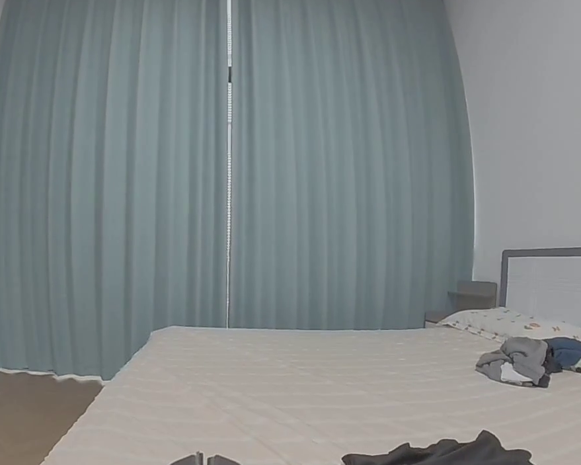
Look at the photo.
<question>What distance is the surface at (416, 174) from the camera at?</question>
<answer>about 2.29m</answer>
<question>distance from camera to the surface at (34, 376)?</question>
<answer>about 1.60m</answer>
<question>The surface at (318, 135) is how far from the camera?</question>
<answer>about 2.15m</answer>
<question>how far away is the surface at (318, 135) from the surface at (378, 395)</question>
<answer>about 1.66m</answer>
